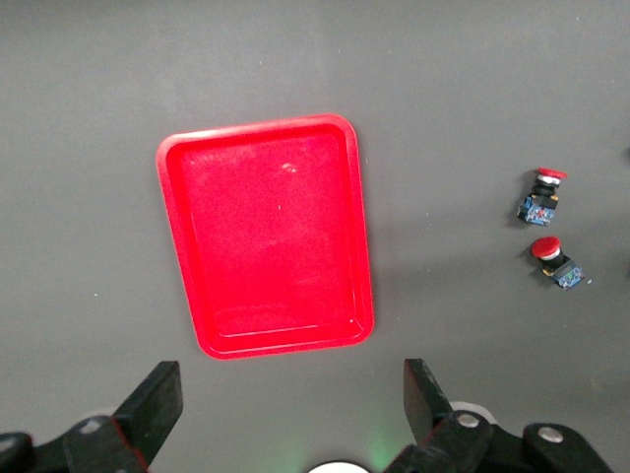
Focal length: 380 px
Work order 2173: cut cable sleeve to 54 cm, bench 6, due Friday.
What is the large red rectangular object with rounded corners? A red tray.
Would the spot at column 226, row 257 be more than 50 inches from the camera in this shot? no
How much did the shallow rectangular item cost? The photo can't show what it cost.
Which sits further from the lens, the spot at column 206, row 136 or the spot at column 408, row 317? the spot at column 408, row 317
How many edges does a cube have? Twelve edges.
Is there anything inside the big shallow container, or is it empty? It's empty.
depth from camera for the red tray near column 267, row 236 21.9 inches
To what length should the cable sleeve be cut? The cable sleeve should be cut to 54 cm.
